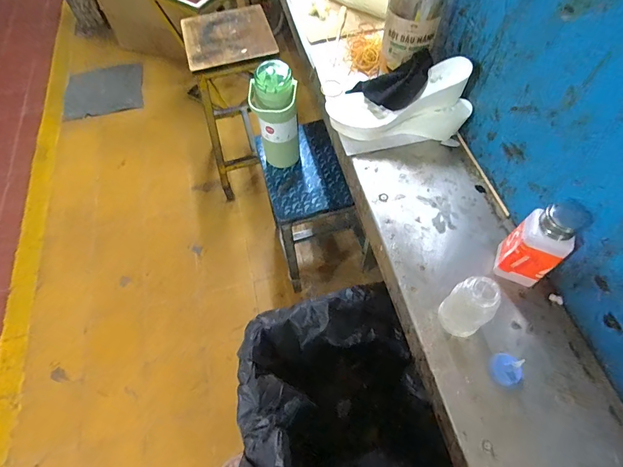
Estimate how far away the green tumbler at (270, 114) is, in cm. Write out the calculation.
Endpoints: (271, 59), (276, 168)
Actual size ≈ 26.4 cm
Size in the image = √((276 - 271)² + (168 - 59)²) = 109 px
Focal length ≈ 360 px
Distance from the camera = focal length · actual size / size in the image = 360 · 26.4 / 109 = 87.2 cm
